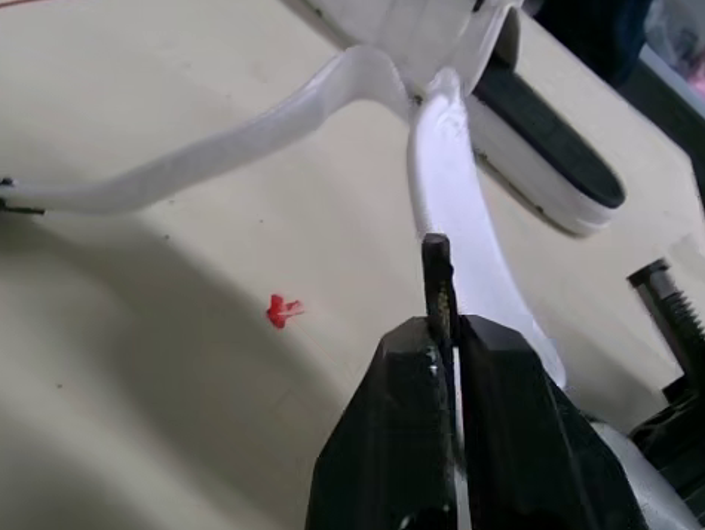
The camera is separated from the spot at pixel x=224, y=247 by 200 mm.
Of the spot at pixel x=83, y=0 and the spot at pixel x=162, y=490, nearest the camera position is the spot at pixel x=162, y=490.
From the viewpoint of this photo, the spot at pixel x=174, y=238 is 190 mm away.
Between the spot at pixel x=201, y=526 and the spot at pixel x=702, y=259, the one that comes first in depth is the spot at pixel x=201, y=526.
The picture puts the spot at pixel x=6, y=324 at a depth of 145 mm.
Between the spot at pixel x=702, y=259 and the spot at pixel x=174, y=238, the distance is 448 mm.
